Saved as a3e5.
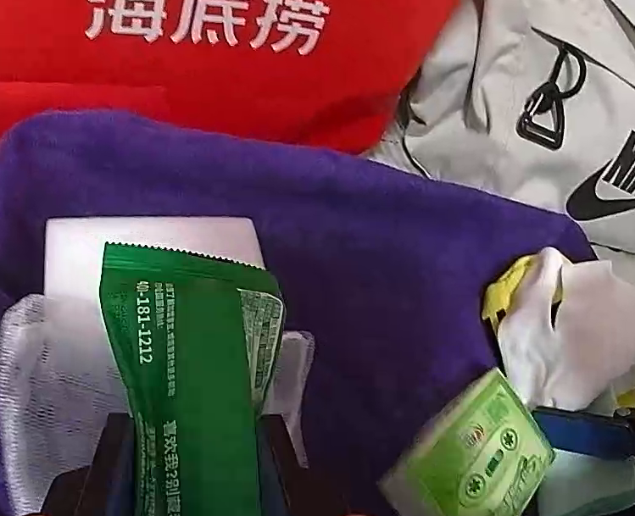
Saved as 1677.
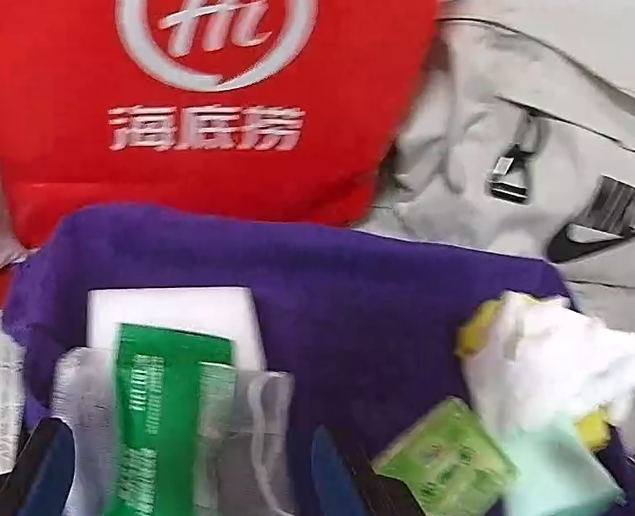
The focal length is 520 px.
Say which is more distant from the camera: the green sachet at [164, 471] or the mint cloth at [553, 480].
the mint cloth

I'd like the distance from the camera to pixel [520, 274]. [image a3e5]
about 10.2 in

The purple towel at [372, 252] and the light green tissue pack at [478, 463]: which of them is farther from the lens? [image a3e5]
the purple towel

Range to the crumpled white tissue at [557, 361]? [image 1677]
about 9.9 in

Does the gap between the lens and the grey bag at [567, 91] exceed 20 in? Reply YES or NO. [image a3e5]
NO

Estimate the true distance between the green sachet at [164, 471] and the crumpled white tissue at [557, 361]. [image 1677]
about 7.9 in

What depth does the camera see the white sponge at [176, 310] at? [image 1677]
about 9.5 in

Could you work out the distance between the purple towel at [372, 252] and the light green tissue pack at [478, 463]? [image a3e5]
about 4.6 in

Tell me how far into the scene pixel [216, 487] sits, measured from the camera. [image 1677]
about 7.6 in

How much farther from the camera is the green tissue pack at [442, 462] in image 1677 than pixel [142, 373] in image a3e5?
4.6 in

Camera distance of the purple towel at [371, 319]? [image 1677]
about 12.3 in

